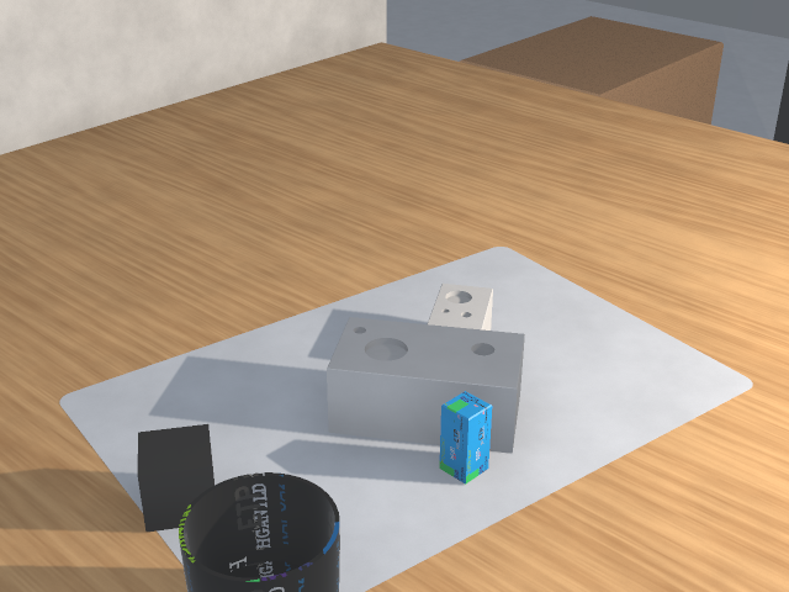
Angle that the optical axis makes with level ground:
29 deg
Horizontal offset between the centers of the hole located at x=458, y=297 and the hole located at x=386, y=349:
10.7 cm
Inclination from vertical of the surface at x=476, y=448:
0 deg
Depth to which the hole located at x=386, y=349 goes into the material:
0.5 cm
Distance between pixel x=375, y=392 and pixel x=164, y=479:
15.0 cm
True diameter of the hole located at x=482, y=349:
1.6 cm
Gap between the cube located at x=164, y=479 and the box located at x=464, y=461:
14.2 cm
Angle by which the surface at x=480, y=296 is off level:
0 deg
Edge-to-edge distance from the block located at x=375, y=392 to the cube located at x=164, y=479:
8.5 cm
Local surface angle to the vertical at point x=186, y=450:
90 deg
